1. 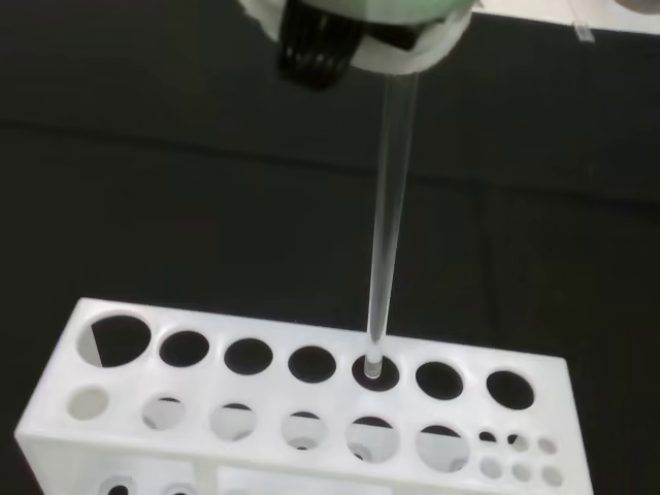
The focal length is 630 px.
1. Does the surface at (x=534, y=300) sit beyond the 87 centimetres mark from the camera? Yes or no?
No
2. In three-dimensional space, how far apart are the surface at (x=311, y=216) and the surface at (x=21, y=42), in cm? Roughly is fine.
36 centimetres
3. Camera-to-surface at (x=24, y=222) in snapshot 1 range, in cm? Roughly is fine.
44 centimetres
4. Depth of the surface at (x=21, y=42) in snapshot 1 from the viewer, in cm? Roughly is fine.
61 centimetres
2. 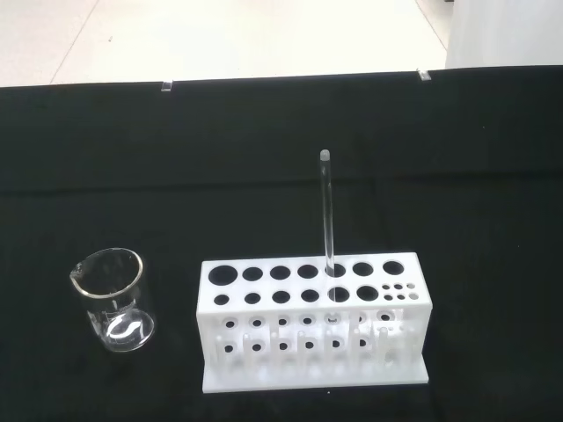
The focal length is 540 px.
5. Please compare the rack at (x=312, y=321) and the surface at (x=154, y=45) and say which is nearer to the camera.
The rack at (x=312, y=321)
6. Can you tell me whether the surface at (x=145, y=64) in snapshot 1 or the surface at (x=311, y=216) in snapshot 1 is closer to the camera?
The surface at (x=311, y=216) in snapshot 1
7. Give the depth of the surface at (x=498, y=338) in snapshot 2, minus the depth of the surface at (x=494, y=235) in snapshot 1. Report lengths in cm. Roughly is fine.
11 centimetres
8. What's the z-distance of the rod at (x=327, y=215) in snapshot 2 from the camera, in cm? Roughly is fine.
48 centimetres
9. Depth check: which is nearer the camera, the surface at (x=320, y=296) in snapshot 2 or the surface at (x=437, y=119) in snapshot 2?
The surface at (x=320, y=296) in snapshot 2
